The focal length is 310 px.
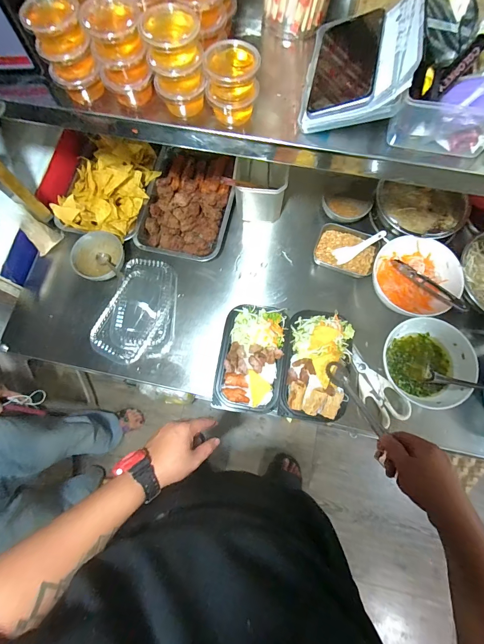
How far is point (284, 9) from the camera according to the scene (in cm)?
40.7

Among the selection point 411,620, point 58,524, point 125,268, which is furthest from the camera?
point 411,620

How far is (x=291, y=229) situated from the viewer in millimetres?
771

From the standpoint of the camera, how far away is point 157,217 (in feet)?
2.482

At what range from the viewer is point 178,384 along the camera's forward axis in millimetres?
674

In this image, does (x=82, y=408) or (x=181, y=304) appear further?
(x=82, y=408)

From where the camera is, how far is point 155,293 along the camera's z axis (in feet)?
2.258

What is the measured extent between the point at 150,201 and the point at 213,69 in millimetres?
458

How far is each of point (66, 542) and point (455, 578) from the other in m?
0.451

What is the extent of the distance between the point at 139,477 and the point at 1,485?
0.410 metres

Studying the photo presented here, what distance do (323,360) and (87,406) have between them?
3.886 ft

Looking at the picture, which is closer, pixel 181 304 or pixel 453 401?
pixel 453 401

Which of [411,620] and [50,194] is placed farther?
[411,620]

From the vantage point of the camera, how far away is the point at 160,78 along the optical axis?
35.5 centimetres

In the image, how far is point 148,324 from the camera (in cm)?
69.2

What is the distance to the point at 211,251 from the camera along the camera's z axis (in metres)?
0.731

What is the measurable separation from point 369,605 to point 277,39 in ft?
5.722

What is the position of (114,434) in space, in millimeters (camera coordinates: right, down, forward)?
(-545, 484, 1350)

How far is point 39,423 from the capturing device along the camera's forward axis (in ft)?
3.070

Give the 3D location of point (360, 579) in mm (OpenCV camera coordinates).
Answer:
(468, 1020, 1242)

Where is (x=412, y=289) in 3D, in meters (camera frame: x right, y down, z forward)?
(0.363, -0.070, 0.669)

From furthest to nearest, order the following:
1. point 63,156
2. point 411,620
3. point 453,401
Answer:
point 411,620 > point 63,156 > point 453,401

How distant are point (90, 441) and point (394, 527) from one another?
3.945ft
